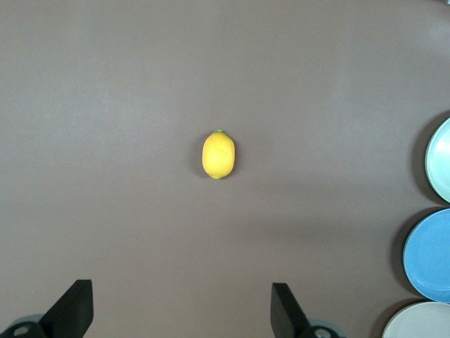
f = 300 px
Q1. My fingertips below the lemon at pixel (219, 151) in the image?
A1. Yes.

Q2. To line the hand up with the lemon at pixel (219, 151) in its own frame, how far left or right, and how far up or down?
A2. Right: 1.6 inches, then up: 3.3 inches.

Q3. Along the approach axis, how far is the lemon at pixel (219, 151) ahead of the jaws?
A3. Approximately 15.7 inches.

